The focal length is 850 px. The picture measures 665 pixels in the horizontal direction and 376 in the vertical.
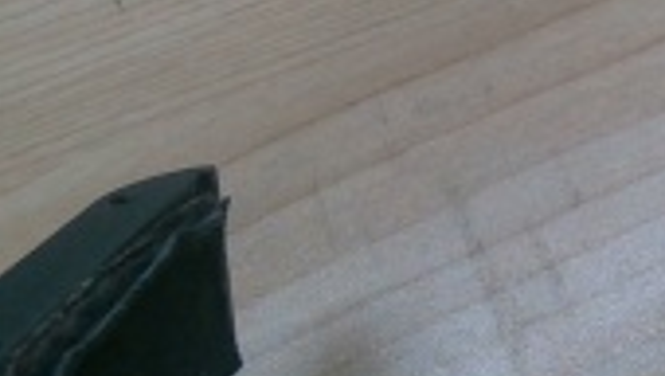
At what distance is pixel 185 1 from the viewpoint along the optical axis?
0.154 metres

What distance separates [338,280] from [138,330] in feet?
0.167

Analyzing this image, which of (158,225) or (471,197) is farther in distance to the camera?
(471,197)

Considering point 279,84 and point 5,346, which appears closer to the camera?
point 5,346

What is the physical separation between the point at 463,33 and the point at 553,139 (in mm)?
25

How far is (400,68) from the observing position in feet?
0.449

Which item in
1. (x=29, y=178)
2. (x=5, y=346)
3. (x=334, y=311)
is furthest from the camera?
(x=29, y=178)

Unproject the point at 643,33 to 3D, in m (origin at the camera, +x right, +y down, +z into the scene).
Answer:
(0.049, -0.025, 0.128)

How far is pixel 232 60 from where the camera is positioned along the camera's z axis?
14.6cm

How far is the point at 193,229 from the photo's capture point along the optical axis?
3.32 inches

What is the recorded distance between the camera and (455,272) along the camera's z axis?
121 millimetres

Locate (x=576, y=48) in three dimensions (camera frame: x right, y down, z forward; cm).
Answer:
(3.9, -2.2, 13.0)

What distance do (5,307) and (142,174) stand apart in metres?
0.073

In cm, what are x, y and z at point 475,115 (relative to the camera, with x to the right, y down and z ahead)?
(2.2, -1.1, 13.0)

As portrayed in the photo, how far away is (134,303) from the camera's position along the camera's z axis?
0.076m

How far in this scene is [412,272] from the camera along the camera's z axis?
0.402ft

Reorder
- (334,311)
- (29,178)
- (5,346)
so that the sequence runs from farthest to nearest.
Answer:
(29,178) > (334,311) > (5,346)

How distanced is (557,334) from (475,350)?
1.1cm

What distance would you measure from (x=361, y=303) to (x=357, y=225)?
0.012m

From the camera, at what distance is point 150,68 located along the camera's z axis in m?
0.150

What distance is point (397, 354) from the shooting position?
0.118 metres

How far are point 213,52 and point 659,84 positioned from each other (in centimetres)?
7.3
